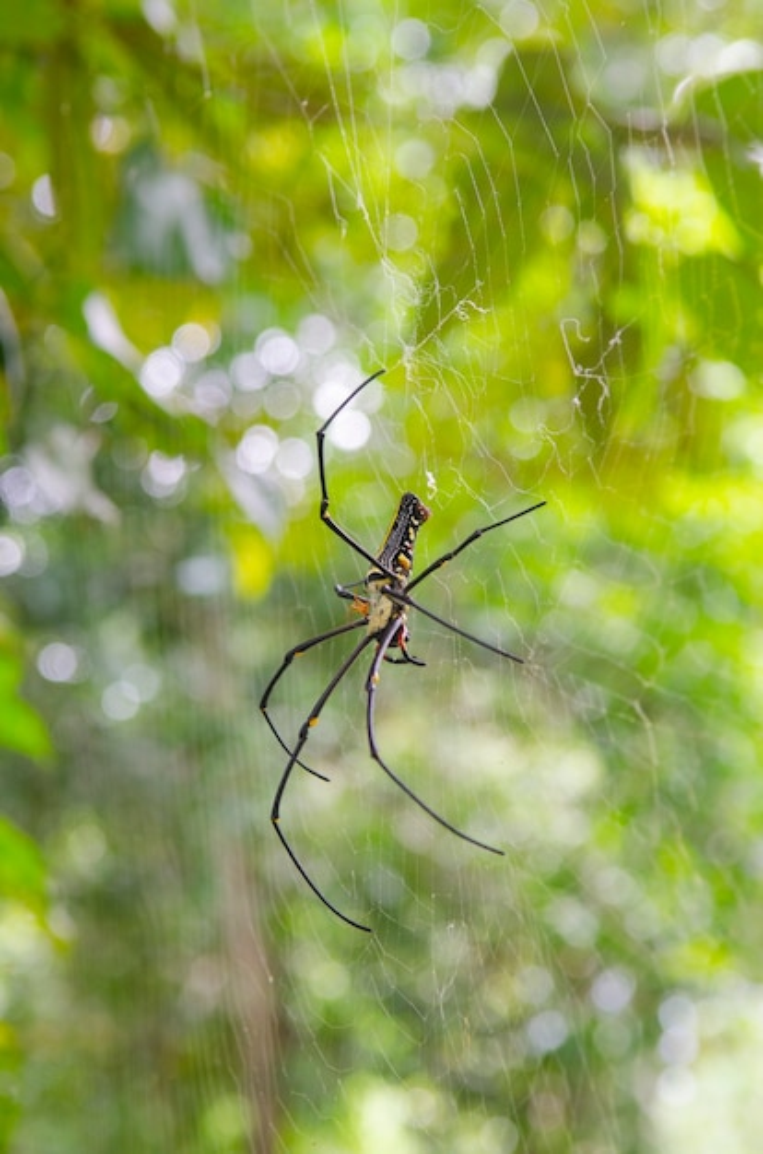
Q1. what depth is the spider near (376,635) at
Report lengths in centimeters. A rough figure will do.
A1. The spider near (376,635) sits about 48 centimeters away.

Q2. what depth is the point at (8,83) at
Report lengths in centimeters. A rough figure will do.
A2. The point at (8,83) sits about 63 centimeters away.

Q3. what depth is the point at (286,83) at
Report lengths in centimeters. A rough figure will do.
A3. The point at (286,83) sits about 63 centimeters away.

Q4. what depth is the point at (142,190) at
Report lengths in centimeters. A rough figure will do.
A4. The point at (142,190) sits about 62 centimeters away.

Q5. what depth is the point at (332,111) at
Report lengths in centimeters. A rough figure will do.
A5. The point at (332,111) sits about 62 centimeters away.

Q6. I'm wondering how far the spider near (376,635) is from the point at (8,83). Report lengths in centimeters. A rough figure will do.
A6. They're about 28 centimeters apart.

